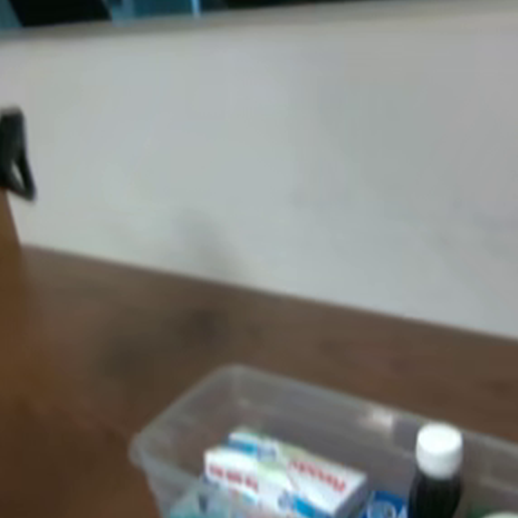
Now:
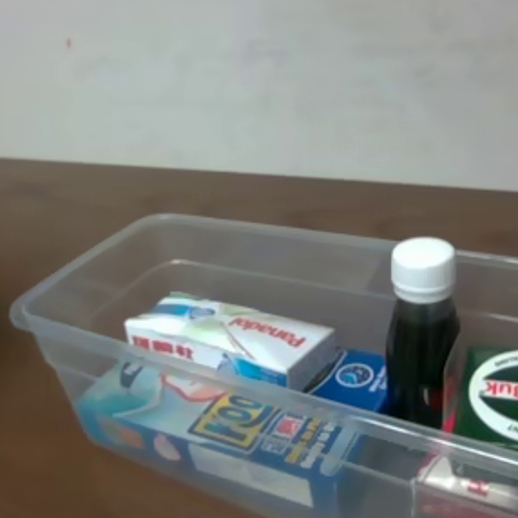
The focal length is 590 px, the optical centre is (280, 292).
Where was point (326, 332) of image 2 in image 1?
[361, 477]
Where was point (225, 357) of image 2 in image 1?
[284, 493]
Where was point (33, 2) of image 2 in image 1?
[113, 135]
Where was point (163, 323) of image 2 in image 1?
[236, 459]
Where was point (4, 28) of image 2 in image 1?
[83, 150]
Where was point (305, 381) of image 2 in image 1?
[344, 516]
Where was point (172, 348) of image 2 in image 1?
[242, 480]
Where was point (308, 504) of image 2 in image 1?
out of view
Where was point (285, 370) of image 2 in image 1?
[330, 510]
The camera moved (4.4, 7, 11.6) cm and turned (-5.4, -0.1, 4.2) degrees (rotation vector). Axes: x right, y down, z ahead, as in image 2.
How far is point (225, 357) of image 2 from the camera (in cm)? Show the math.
Same point in image 1: (284, 493)
Lens distortion: small
Corrected for the turn = (284, 493) rotated by (5.4, 0.1, -4.2) degrees = (297, 432)
Parallax in y = 432 − 357 = 75 px
Pixels from centre = 432 − 292 = 140 px
Depth = (focal length × move down − pixels from centre × move ahead) ÷ parallax = (590 × 7 − 140 × 11.6) ÷ 75 = (4130 − 1624) ÷ 75 = 2506 ÷ 75 = 33.4 cm
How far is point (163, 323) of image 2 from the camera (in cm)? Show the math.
Same point in image 1: (236, 459)
Lens distortion: small
Corrected for the turn = (236, 459) rotated by (5.4, 0.1, -4.2) degrees = (248, 403)
Parallax in x = 248 − 163 = 85 px
Pixels from centre = 248 − 280 = -32 px
Depth = (focal length × move right − pixels from centre × move ahead) ÷ parallax = (590 × 4.4 − (-32) × 11.6) ÷ 85 = (2596 − (-371.2)) ÷ 85 = 2967.2 ÷ 85 = 34.9 cm
